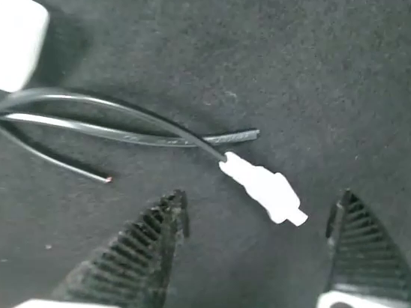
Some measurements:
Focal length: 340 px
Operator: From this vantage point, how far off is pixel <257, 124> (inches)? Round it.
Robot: approximately 6 inches
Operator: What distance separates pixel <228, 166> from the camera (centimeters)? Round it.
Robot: approximately 16 centimeters
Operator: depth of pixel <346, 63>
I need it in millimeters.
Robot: approximately 150 millimeters
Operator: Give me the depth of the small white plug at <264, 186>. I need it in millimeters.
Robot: approximately 161 millimeters
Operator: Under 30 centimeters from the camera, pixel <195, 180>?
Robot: yes
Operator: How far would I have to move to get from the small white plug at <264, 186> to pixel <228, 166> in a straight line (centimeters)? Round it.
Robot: approximately 2 centimeters
